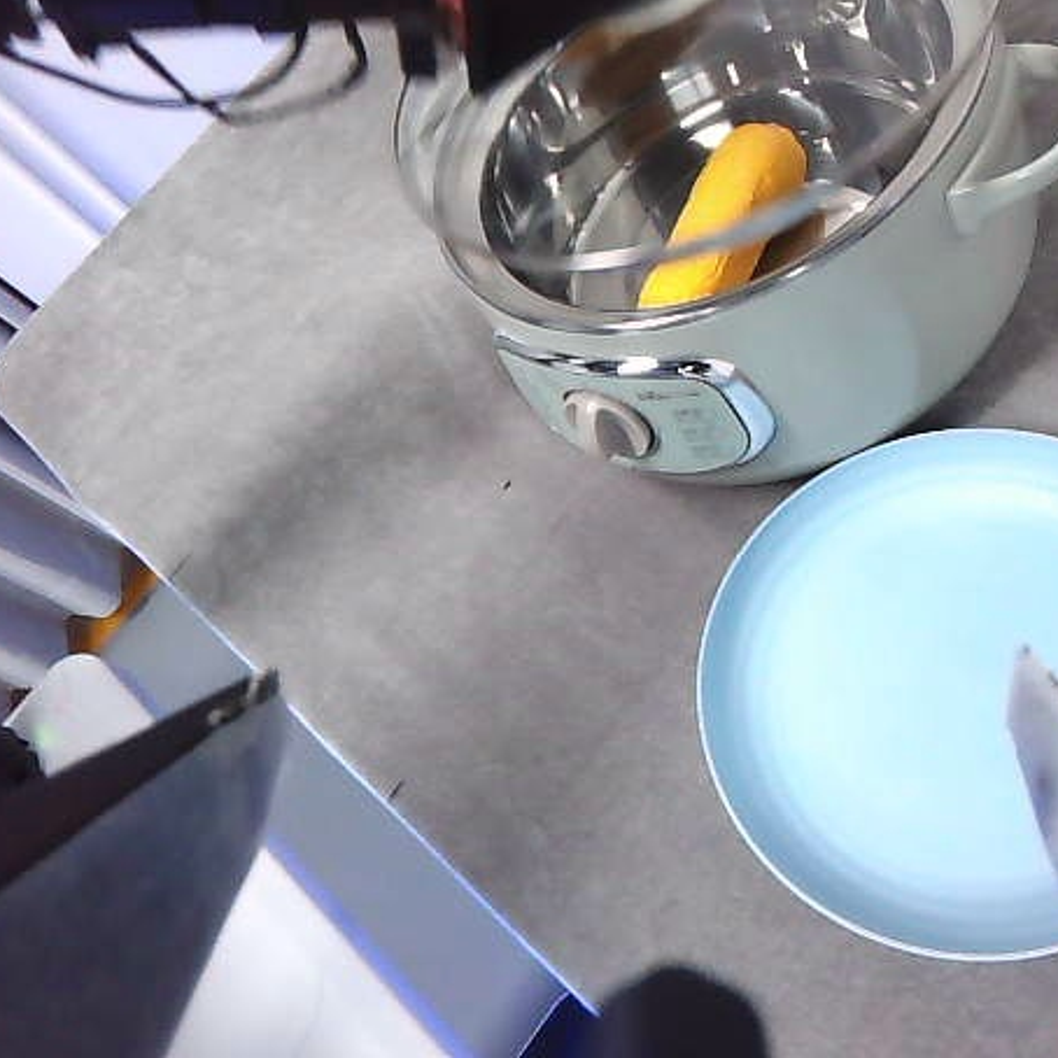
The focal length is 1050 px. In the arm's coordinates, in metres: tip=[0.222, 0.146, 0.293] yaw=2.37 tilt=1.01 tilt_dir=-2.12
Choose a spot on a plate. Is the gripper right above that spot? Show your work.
Plate: pixel (970, 665)
Where the gripper would land: (931, 1021)
Gap right in the image ≈ 0.033 m
Gap up in the image ≈ 0.119 m
Image right, in the arm's axes = (cos(yaw), sin(yaw)) = (cos(2.37), sin(2.37)) = (-0.717, 0.697)
Image up, in the arm's axes = (-sin(yaw), cos(yaw)) = (-0.697, -0.717)
Move = gap right × image right + gap up × image up = 0.033 × (-0.717, 0.697) + 0.119 × (-0.697, -0.717) = (-0.107, -0.062) m
Goal = tip + move = (0.222, 0.146) + (-0.107, -0.062) = (0.115, 0.084) m
Length of the move = √((-0.107)² + (-0.062)²) = 0.124 m
Lined up (within 0.02 m)? 0.124 ≥ 0.02, so no
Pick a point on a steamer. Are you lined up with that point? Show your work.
Steamer: pixel (875, 336)
Where the gripper would land: (931, 1021)
Gap right in the image ≈ 0.021 m (measured parallel to the ground, though from here the point appears left of the landing spot)
Gap up in the image ≈ 0.216 m
Image right, in the arm's axes = (cos(yaw), sin(yaw)) = (cos(2.37), sin(2.37)) = (-0.717, 0.697)
Image up, in the arm's axes = (-sin(yaw), cos(yaw)) = (-0.697, -0.717)
Move = gap right × image right + gap up × image up = 0.021 × (-0.717, 0.697) + 0.216 × (-0.697, -0.717) = (-0.166, -0.140) m
Goal = tip + move = (0.222, 0.146) + (-0.166, -0.140) = (0.056, 0.006) m
Length of the move = √((-0.166)² + (-0.140)²) = 0.217 m
Lined up (within 0.02 m)? 0.217 ≥ 0.02, so no
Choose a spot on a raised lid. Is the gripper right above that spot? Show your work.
Raised lid: pixel (875, 31)
Where the gripper would land: (931, 1021)
Gap right in the image ≈ 0.041 m (measured parallel to the ground, though from here the point appears left of the landing spot)
Gap up in the image ≈ 0.376 m
Image right, in the arm's axes = (cos(yaw), sin(yaw)) = (cos(2.37), sin(2.37)) = (-0.717, 0.697)
Image up, in the arm's axes = (-sin(yaw), cos(yaw)) = (-0.697, -0.717)
Move = gap right × image right + gap up × image up = 0.041 × (-0.717, 0.697) + 0.376 × (-0.697, -0.717) = (-0.291, -0.241) m
Goal = tip + move = (0.222, 0.146) + (-0.291, -0.241) = (-0.069, -0.095) m
Length of the move = √((-0.291)² + (-0.241)²) = 0.378 m
Lined up (within 0.02 m)? 0.378 ≥ 0.02, so no
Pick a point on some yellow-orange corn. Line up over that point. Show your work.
Yellow-orange corn: pixel (721, 208)
Where the gripper would land: (931, 1021)
Gap right in the image ≈ -0.035 m
Gap up in the image ≈ 0.304 m
Image right, in the arm's axes = (cos(yaw), sin(yaw)) = (cos(2.37), sin(2.37)) = (-0.717, 0.697)
Image up, in the arm's axes = (-sin(yaw), cos(yaw)) = (-0.697, -0.717)
Move = gap right × image right + gap up × image up = -0.035 × (-0.717, 0.697) + 0.304 × (-0.697, -0.717) = (-0.187, -0.242) m
Goal = tip + move = (0.222, 0.146) + (-0.187, -0.242) = (0.035, -0.096) m
Length of the move = √((-0.187)² + (-0.242)²) = 0.306 m
Already lined up (within 0.02 m)? 0.306 ≥ 0.02, so no
